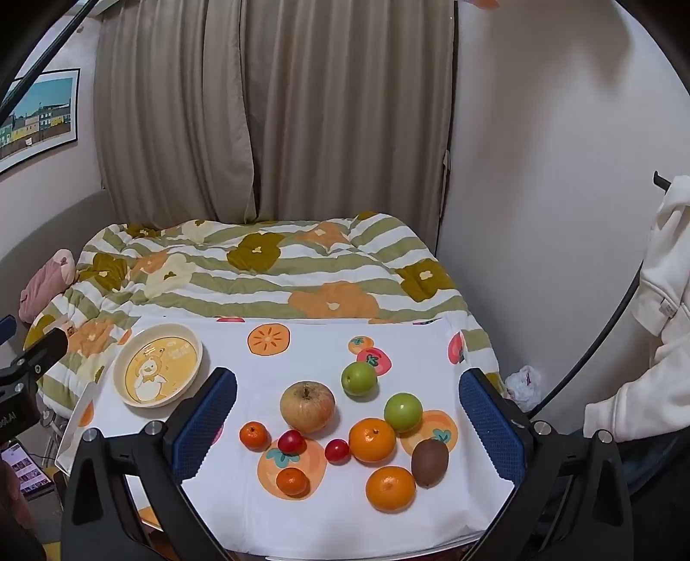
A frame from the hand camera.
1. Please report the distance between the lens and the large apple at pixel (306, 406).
30.7 cm
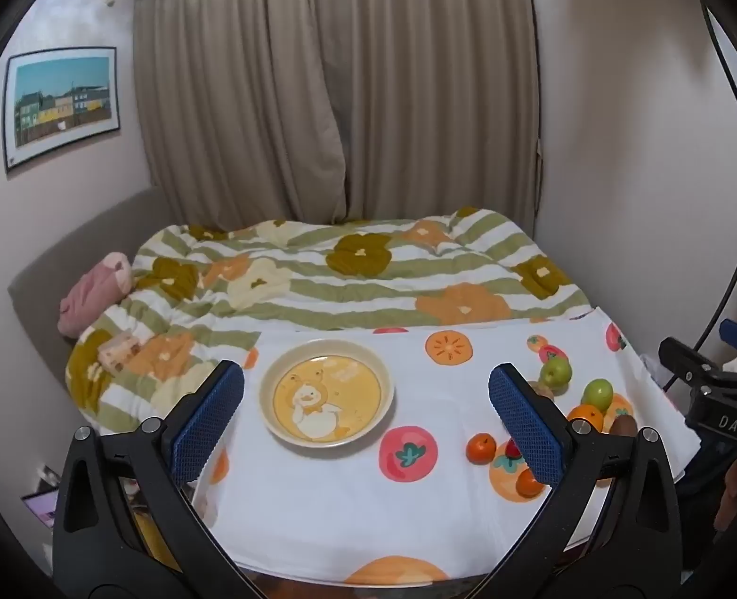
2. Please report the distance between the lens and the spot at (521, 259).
101.9 cm
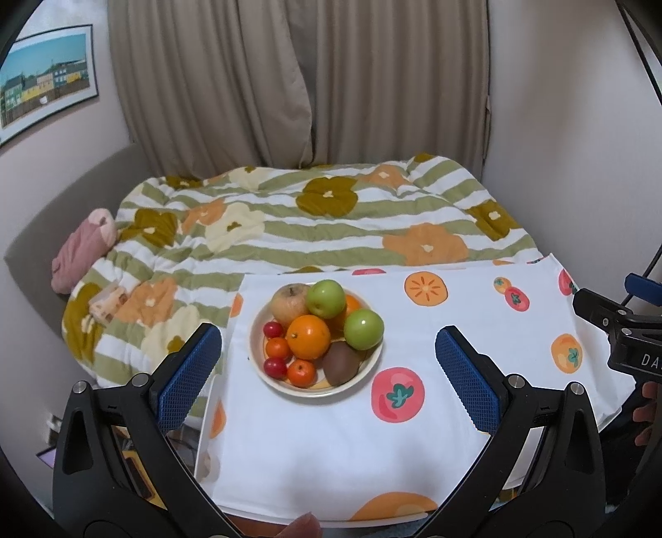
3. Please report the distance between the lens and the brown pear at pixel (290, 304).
35.2 cm
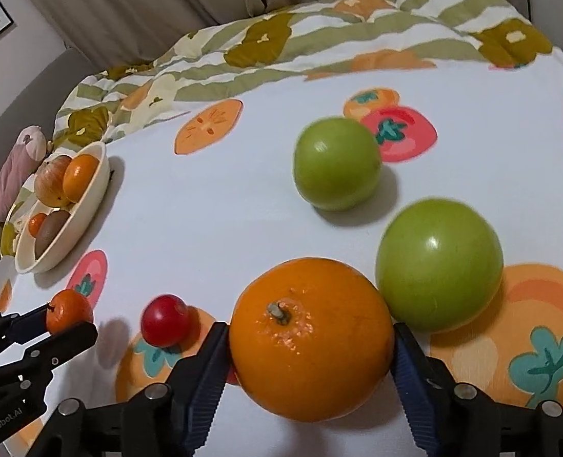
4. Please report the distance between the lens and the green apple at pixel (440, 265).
9.9 cm
